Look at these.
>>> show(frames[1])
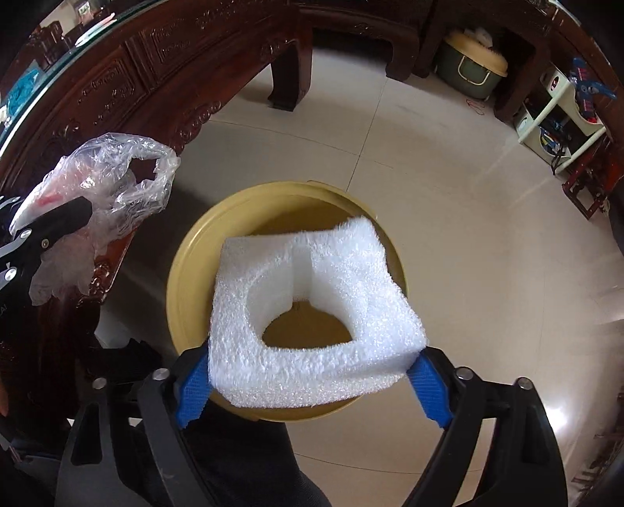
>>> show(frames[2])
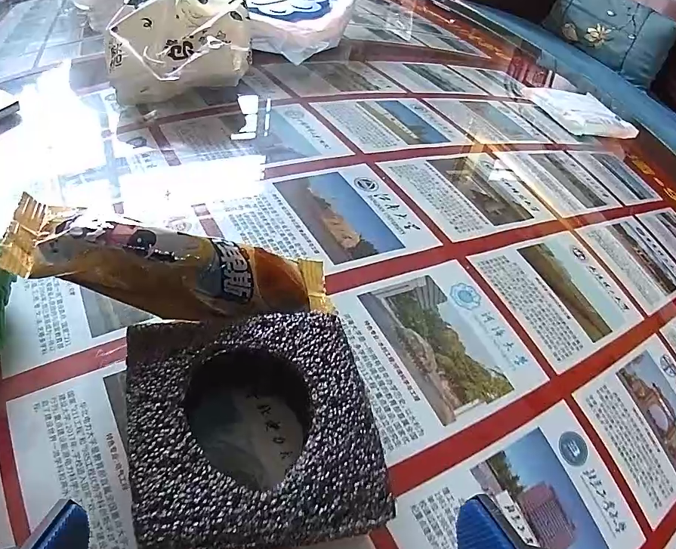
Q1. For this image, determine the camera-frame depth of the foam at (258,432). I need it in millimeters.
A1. 140 mm

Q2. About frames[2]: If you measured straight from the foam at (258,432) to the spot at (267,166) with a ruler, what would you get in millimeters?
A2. 152 mm

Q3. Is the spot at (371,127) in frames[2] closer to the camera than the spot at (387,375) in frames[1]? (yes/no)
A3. no

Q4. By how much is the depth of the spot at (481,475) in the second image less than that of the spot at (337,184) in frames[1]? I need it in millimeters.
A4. 452 mm

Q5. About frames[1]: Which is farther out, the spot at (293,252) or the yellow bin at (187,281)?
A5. the yellow bin at (187,281)

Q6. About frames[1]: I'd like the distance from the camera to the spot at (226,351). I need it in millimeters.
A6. 82 mm

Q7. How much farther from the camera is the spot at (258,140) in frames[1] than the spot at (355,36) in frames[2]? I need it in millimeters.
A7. 166 mm

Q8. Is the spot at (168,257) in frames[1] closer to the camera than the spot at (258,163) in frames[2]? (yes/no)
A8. no

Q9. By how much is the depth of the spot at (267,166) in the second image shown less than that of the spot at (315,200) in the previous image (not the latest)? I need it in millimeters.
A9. 69 mm

